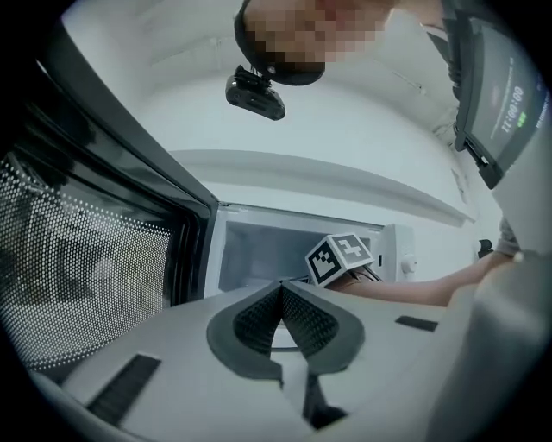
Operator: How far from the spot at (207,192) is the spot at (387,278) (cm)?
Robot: 33.8
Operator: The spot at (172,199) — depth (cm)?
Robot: 9.9
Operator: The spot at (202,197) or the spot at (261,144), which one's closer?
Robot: spot at (202,197)
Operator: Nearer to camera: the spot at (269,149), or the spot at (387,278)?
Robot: spot at (387,278)
